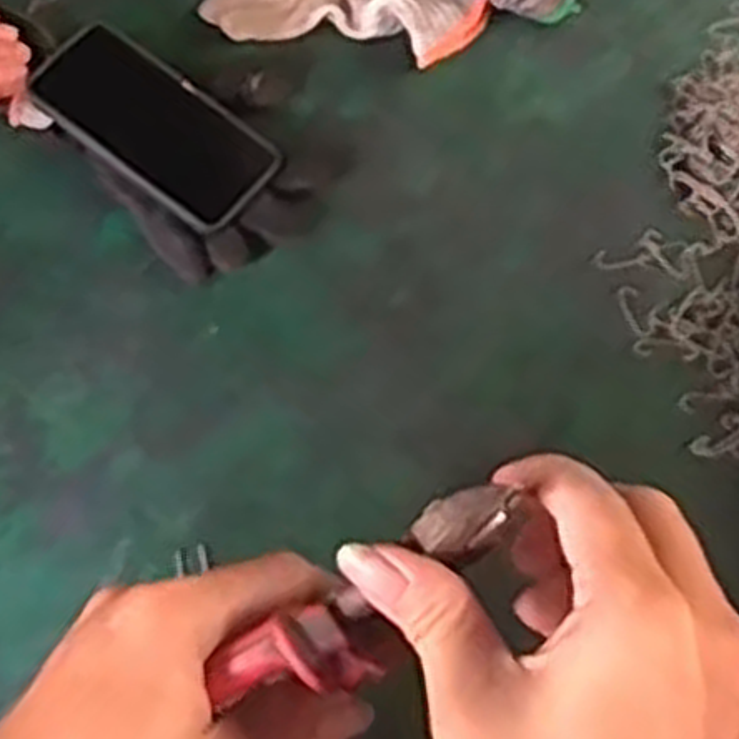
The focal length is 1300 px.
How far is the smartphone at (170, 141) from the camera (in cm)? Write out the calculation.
Edge pixels: (55, 51), (252, 200)
Actual size across the view ≈ 17.1 cm
Apparent size = sqrt((252 - 55)^2 + (200 - 51)^2) = 247 px
Depth = focal length * actual size / apparent size = 1300 * 17.1 / 247 = 90.0 cm
